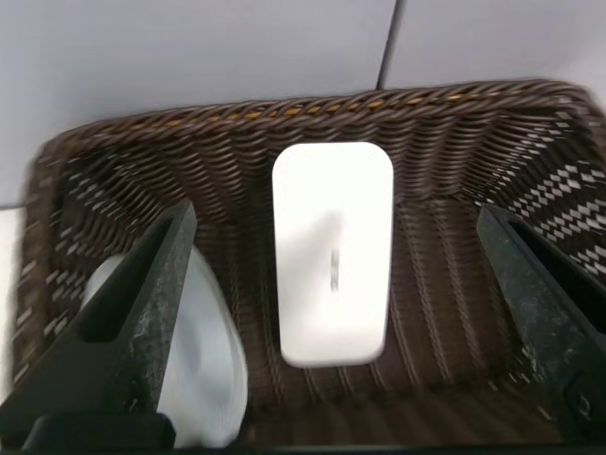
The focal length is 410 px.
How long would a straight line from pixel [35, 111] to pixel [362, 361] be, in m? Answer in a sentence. distance from pixel [35, 111] to pixel [362, 361] is roughly 0.228 metres
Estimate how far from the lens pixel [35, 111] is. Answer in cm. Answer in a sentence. Pixel [35, 111] sits 20.9 centimetres from the camera.
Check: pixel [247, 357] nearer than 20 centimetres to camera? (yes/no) no
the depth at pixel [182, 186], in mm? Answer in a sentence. Pixel [182, 186] has a depth from the camera of 259 millimetres.
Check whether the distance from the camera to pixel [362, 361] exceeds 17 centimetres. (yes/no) yes
